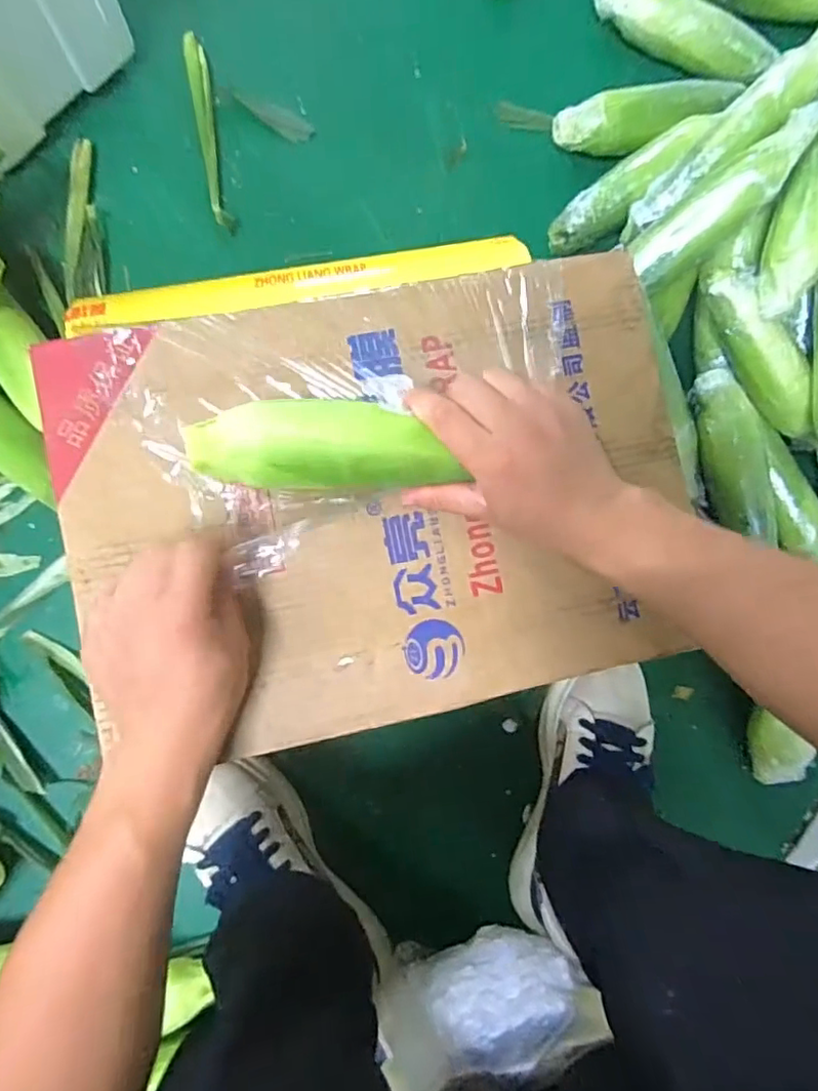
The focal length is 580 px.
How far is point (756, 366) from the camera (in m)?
0.54
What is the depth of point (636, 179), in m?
0.57
